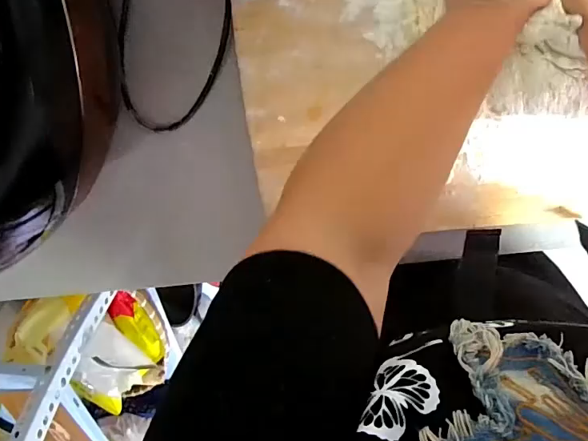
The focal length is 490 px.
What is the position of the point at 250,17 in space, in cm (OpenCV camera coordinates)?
(-5.1, -18.2, 42.5)

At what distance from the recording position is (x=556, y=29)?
0.329m

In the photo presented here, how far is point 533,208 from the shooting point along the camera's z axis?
48.2 cm

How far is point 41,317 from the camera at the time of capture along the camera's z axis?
77.2 centimetres

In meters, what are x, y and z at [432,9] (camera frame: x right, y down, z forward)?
(0.103, -0.176, 0.368)

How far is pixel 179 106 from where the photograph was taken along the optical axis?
19.26 inches

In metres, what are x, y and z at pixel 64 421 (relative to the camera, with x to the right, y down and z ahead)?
(-0.394, 0.295, 0.684)

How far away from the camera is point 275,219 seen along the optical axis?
259 mm

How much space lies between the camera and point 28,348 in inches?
29.58

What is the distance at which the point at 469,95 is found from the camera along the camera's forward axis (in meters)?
0.309

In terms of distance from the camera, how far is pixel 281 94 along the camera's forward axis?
45.9 centimetres

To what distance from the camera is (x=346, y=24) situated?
42.0cm
